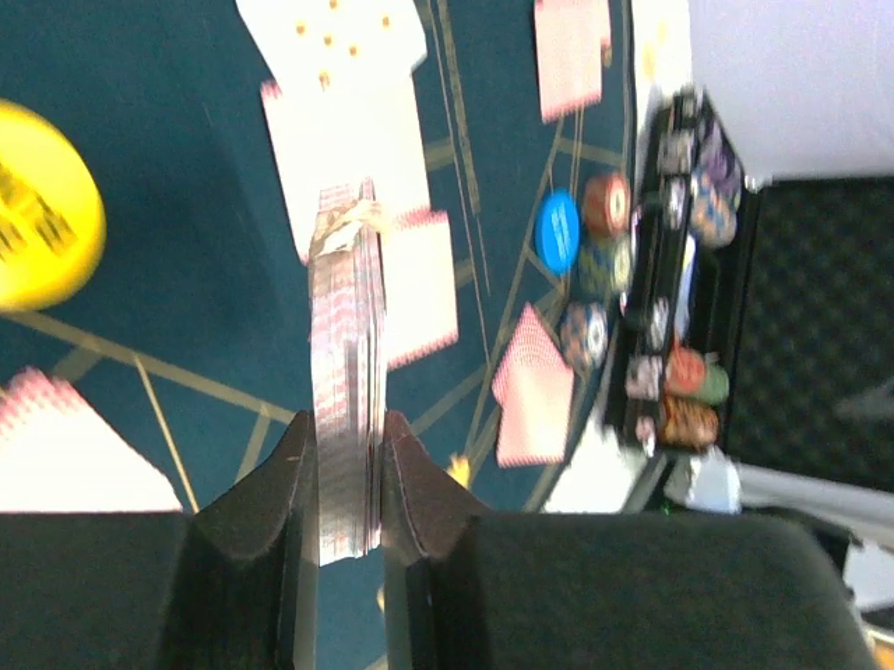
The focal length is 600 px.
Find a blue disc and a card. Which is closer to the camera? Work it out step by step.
Blue disc: pixel (556, 231), depth ≈ 38.1 cm
Card: pixel (334, 45), depth ≈ 24.0 cm
Depths: 24.0 < 38.1
Closer to the camera: card
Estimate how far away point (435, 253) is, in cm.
30.1
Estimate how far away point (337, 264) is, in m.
0.128
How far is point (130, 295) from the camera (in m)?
0.191
